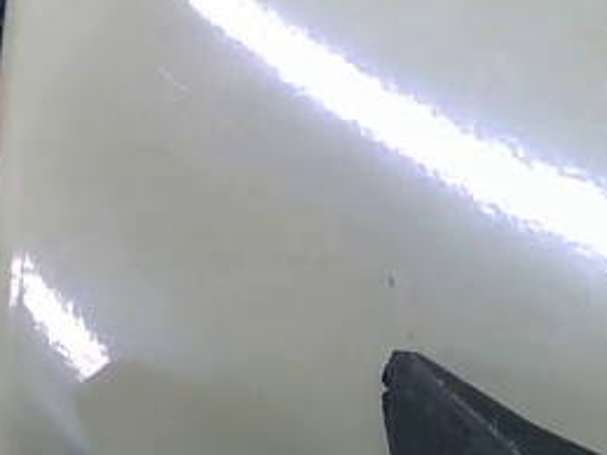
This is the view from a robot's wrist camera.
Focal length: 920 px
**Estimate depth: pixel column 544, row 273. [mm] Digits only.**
165

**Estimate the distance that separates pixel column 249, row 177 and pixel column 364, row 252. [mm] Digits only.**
25

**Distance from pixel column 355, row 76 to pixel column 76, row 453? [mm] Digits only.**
89

